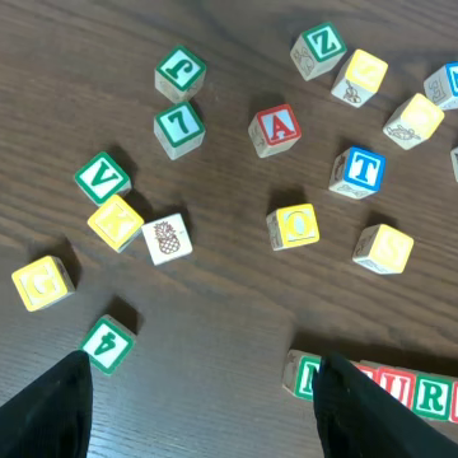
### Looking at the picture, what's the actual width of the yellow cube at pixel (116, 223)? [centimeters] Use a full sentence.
A gripper closing on the yellow cube at pixel (116, 223) needs an opening of about 3.3 cm.

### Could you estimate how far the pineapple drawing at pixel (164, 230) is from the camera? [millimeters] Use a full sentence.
In this image, the depth of the pineapple drawing at pixel (164, 230) is roughly 302 mm.

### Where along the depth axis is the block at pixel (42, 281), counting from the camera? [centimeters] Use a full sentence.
The estimated depth of the block at pixel (42, 281) from the camera is 28.9 cm.

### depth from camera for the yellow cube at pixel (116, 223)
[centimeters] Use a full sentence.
The range from the camera to the yellow cube at pixel (116, 223) is 30.0 cm.

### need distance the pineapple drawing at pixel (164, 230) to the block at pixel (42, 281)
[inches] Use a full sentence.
The pineapple drawing at pixel (164, 230) and the block at pixel (42, 281) sit about 3.6 in from each other.

